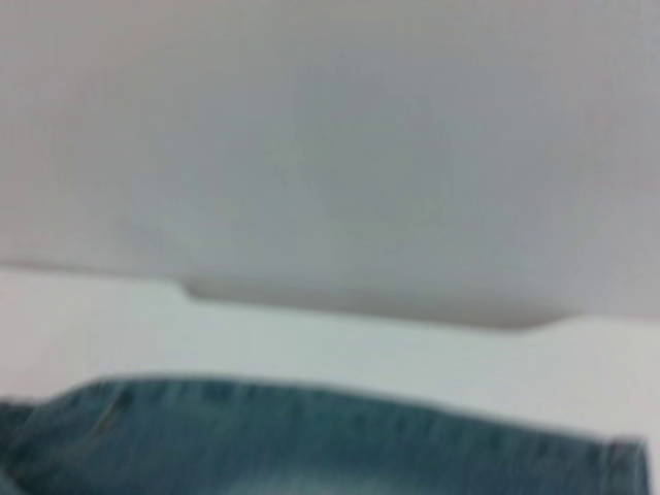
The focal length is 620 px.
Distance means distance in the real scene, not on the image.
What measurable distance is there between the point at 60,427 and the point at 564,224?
0.41 m

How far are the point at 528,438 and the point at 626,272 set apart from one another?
136 millimetres

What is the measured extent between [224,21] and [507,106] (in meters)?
0.19

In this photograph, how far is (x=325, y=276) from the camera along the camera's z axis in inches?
21.48

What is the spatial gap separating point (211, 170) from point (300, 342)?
15.8 cm

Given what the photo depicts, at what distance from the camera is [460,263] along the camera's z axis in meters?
0.48

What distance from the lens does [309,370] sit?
486 mm

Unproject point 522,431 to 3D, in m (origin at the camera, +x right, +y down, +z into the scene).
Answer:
(0.115, 0.112, 0.390)

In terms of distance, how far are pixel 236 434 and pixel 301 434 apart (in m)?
0.05

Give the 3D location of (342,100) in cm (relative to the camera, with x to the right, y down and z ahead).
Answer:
(0.4, -10.0, 41.8)

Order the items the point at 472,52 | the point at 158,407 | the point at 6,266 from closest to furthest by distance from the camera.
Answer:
the point at 472,52, the point at 158,407, the point at 6,266

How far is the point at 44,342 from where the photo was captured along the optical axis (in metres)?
0.61

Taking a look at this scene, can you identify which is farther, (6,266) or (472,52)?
(6,266)

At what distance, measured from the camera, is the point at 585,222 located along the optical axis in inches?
16.38

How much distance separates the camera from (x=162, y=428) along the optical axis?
47.2 cm

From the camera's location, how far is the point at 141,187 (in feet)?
1.80

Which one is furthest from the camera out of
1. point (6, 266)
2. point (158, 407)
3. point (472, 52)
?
point (6, 266)

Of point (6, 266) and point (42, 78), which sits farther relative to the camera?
point (6, 266)

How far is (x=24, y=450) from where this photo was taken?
490 millimetres

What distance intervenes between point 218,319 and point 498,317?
0.816ft

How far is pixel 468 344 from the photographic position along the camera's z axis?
18.36 inches

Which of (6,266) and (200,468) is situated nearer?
(200,468)

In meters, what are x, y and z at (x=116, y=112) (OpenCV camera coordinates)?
(-0.173, -0.108, 0.493)
